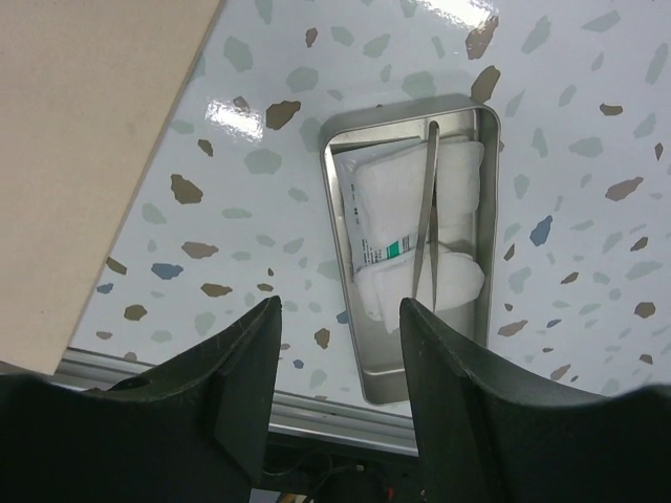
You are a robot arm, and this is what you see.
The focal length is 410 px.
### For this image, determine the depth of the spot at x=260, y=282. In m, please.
Approximately 0.265 m.

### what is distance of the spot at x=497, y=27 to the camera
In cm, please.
Approximately 19.8 cm.

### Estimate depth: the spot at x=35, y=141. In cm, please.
Roughly 20.5 cm from the viewpoint.

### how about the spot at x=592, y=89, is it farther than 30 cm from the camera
No

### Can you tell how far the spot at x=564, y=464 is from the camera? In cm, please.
Roughly 4.6 cm from the viewpoint.

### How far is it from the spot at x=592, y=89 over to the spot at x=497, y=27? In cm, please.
Approximately 6.5 cm.

